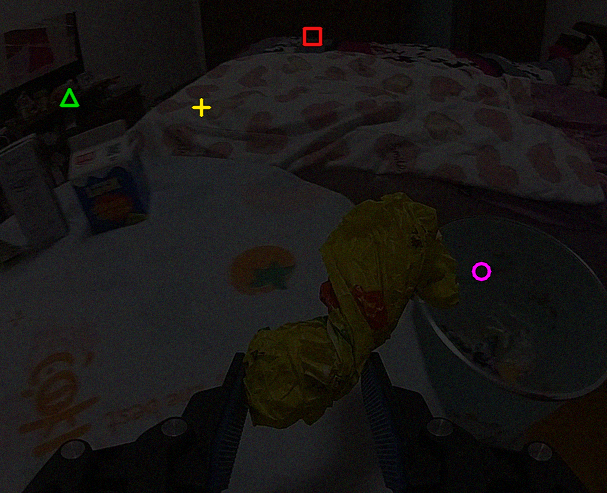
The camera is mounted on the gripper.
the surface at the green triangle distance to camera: 62 in
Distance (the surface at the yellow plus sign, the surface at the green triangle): 55 in
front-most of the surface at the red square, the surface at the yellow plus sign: the surface at the yellow plus sign
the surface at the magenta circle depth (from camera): 15 in
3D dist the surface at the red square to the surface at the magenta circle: 127 in
